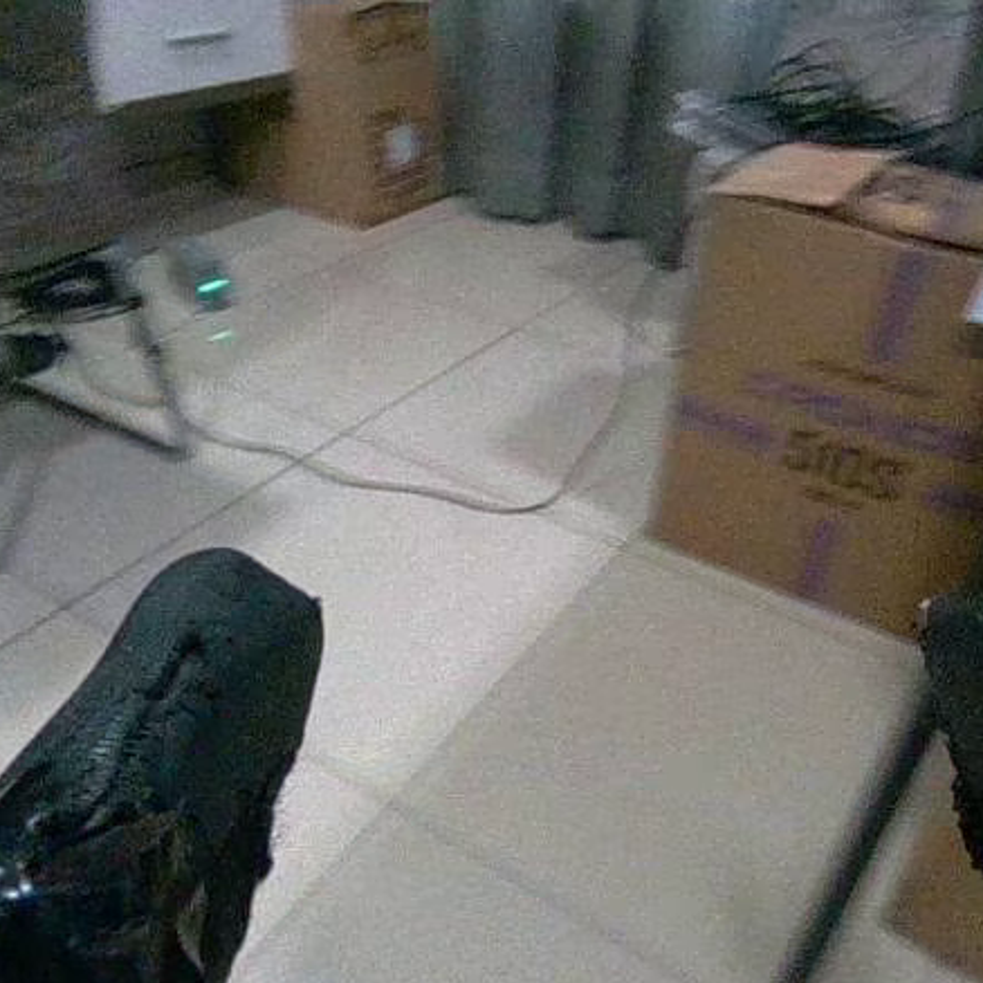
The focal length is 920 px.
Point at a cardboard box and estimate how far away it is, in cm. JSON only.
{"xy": [851, 447], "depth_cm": 107.3}
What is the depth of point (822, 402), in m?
1.058
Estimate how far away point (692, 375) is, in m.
1.134
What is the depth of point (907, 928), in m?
0.879
